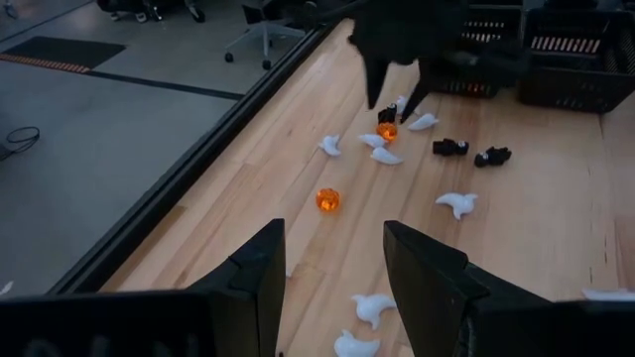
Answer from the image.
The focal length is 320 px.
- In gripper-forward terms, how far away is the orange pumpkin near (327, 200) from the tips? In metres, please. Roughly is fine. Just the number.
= 0.18
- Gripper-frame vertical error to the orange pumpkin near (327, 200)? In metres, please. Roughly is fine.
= 0.07 down
